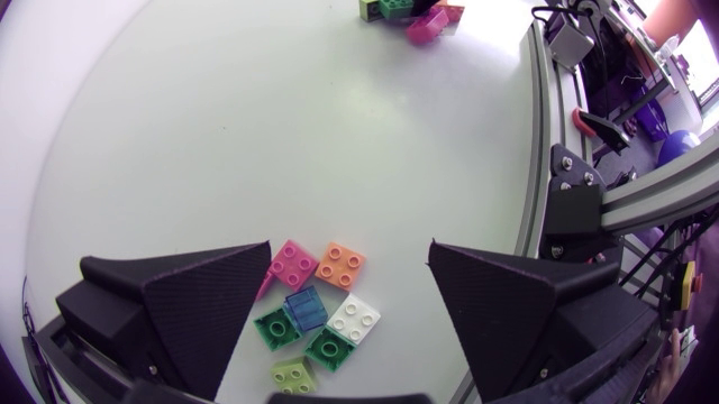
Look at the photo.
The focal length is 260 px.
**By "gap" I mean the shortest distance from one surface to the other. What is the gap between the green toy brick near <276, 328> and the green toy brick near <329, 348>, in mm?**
9

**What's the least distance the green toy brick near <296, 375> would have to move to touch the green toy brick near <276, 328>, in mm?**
14

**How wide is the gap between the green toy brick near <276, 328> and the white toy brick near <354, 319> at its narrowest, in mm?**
23

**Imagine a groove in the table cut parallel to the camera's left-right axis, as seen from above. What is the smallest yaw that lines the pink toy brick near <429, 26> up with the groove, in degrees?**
52

